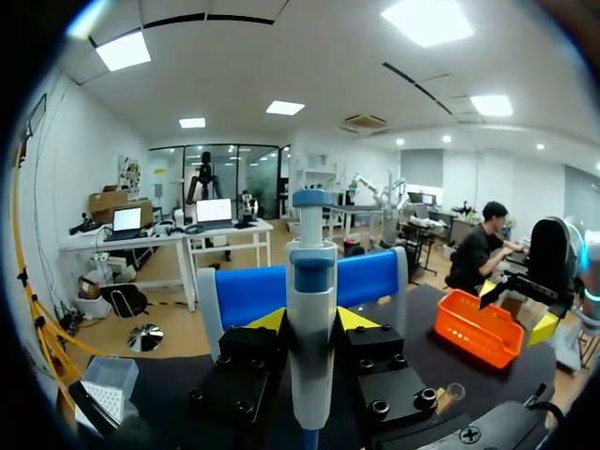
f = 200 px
Find the real distance, not the image one, between the surface at <170, 350> and the surface at <370, 111>. (in m)
Answer:
4.32 m
depth of the surface at <333, 182> relative to the surface at <370, 111>, how much more
(in m)
Answer:
1.98 m
how far is it the surface at <333, 182> to the surface at <157, 256>
(in m)
Answer:
4.34 m
quick q: the surface at <261, 175> under 10 m from the cam?
Answer:
Yes
From the surface at <409, 333>, how far is the surface at <380, 82>? (in m)
Answer:
2.82 m
how far behind the surface at <380, 82>, depth-wise, is the surface at <157, 256>? (in m)
Answer:
0.69 m
Of the surface at <409, 333> and the surface at <170, 350>, which one is farther from the camera?
Answer:
The surface at <170, 350>
